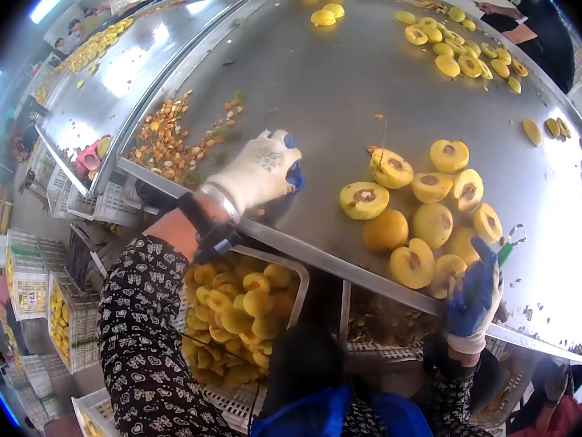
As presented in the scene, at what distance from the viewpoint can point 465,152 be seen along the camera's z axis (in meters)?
0.28

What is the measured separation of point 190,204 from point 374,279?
0.813ft

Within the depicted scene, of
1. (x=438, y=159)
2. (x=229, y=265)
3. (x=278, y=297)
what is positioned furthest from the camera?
(x=229, y=265)

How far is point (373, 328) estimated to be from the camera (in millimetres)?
555

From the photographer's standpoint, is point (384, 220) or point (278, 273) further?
point (278, 273)

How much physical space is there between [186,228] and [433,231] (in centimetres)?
33.0

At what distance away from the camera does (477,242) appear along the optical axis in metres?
0.22

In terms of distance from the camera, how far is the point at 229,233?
0.28 metres

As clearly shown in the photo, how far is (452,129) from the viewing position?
35.8 cm

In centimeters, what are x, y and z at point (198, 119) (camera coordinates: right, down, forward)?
(-20.6, -22.1, 43.2)

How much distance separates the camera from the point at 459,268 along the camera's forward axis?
0.839 feet

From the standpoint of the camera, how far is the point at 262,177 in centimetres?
27.2

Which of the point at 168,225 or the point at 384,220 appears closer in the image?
the point at 168,225

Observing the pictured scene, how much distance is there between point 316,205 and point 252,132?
7.30 inches

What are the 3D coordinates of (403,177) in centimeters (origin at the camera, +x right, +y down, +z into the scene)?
(16.4, -6.1, 29.4)

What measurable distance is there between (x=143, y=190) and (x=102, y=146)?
0.20 metres

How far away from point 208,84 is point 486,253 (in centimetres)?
63.2

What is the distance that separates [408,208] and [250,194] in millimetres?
272

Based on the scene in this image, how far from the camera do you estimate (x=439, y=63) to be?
1.175ft

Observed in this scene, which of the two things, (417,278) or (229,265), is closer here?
(417,278)

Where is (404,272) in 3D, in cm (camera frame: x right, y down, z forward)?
(15.6, 7.2, 27.1)

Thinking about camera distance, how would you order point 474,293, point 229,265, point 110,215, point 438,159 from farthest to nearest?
1. point 110,215
2. point 229,265
3. point 438,159
4. point 474,293

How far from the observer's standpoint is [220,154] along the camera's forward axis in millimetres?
397
